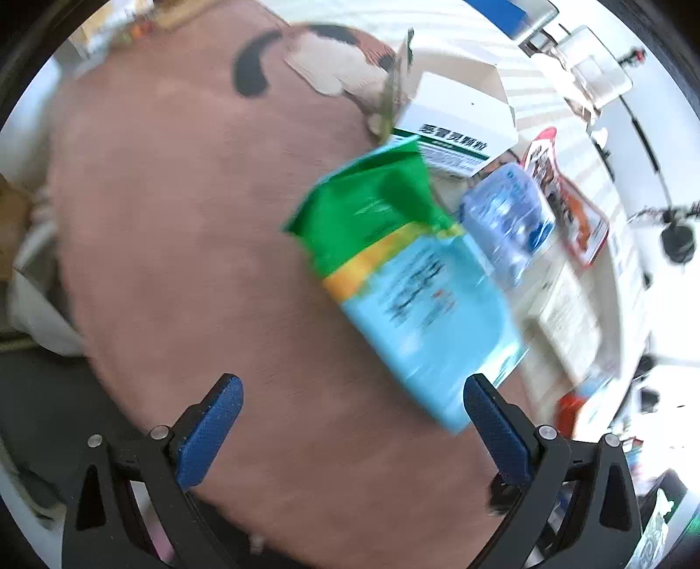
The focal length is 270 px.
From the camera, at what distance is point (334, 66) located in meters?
0.176

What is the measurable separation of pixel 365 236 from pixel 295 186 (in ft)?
0.229

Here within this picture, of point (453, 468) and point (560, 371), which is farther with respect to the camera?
point (560, 371)

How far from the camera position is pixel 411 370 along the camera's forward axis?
148 mm

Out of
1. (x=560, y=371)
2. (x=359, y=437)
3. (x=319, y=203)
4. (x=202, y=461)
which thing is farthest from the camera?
(x=560, y=371)

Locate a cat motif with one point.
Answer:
(323, 57)

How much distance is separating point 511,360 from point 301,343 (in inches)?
5.91

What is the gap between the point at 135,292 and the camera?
5.77 inches

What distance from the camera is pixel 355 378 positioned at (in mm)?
176

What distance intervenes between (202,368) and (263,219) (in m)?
0.109

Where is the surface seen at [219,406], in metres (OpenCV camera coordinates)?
(-0.047, 0.039, 0.080)

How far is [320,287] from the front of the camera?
0.569ft

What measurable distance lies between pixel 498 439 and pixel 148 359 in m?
0.209

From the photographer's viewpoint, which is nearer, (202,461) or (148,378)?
(202,461)

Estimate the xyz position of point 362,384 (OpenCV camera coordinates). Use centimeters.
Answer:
(0.7, 6.0, 17.7)

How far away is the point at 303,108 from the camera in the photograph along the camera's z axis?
17.2 cm

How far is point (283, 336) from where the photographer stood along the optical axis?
0.550 feet

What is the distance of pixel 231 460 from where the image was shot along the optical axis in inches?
6.20
